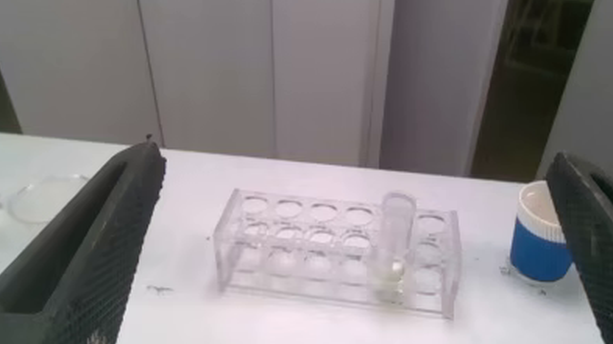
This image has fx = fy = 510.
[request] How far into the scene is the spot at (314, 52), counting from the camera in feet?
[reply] approximately 4.3 feet
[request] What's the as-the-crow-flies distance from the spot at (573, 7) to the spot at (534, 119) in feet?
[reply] approximately 2.7 feet
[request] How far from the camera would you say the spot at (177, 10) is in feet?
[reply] approximately 4.8 feet
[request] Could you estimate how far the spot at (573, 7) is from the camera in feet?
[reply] approximately 8.7 feet
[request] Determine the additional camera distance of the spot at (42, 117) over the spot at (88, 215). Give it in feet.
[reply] approximately 4.7 feet
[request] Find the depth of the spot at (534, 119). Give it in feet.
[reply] approximately 7.5 feet
